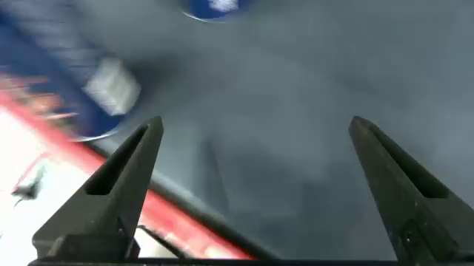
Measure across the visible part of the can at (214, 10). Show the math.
Physical span ≈ 5.1 cm
Endpoints: (184, 10), (241, 10)
Span in pixels = 241 - 184 = 57 px
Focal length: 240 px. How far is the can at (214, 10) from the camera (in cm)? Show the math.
Depth = focal length × physical span / span in pixels = 240 × 5.1 / 57 = 21.5 cm
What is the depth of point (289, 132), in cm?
16.9
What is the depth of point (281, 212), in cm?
14.6
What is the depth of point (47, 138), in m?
0.176
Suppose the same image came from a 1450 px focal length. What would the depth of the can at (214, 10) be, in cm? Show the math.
Depth = focal length × physical span / span in pixels = 1450 × 5.1 / 57 = 129.7 cm
